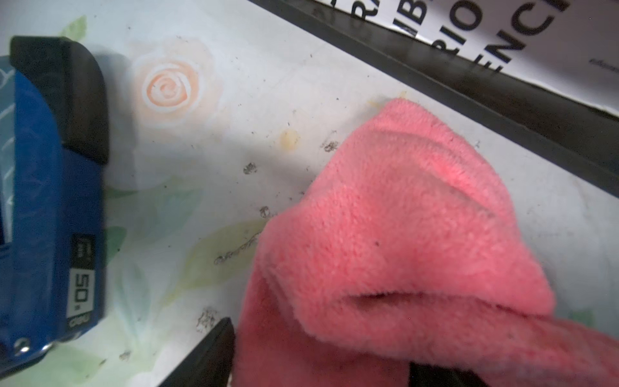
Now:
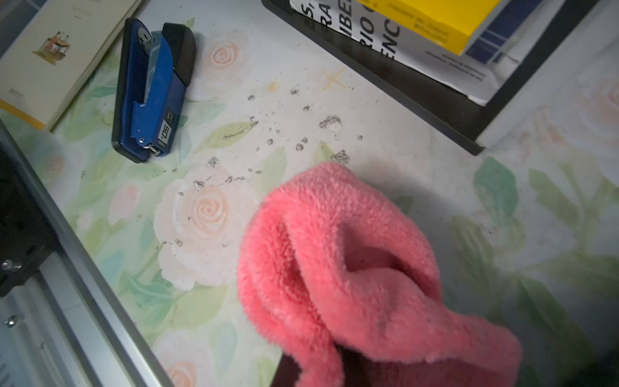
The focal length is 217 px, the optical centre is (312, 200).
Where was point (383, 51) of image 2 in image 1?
[481, 59]
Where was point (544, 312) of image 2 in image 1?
out of view
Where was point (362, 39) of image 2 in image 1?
[440, 39]
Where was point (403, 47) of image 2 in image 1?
[535, 53]
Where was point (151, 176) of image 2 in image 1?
[73, 381]
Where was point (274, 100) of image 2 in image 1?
[296, 166]
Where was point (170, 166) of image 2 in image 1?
[113, 348]
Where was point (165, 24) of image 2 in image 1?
[16, 40]
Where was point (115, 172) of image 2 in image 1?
out of view
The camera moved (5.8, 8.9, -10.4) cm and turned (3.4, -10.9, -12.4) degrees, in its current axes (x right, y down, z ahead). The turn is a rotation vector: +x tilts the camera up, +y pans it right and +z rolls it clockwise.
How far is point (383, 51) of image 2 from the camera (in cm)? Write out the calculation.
Same point in image 1: (481, 59)
Lens distortion: small, but non-square pixels can throw off triangulation
Depth: about 20.6 cm
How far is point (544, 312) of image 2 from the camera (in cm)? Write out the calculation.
Same point in image 1: out of view, so can't triangulate
Depth: about 14.7 cm
